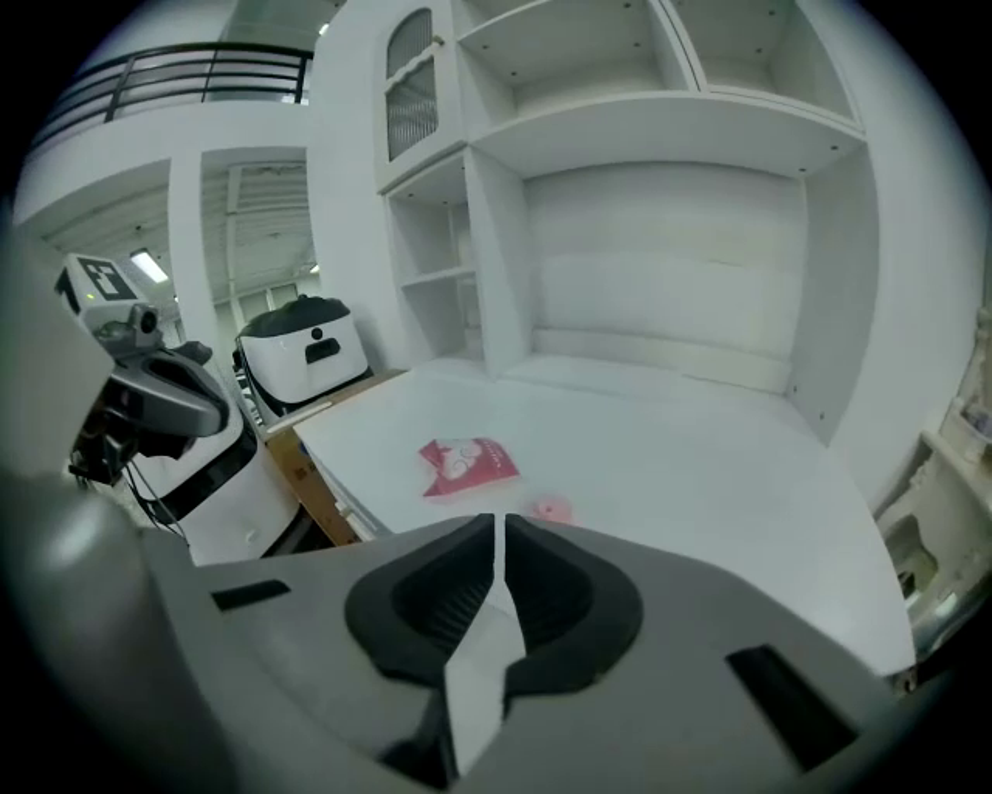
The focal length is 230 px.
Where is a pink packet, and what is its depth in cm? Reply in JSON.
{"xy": [464, 464], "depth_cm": 25.3}
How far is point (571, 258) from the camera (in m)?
0.546
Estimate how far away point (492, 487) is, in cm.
25.8
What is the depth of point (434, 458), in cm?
27.4
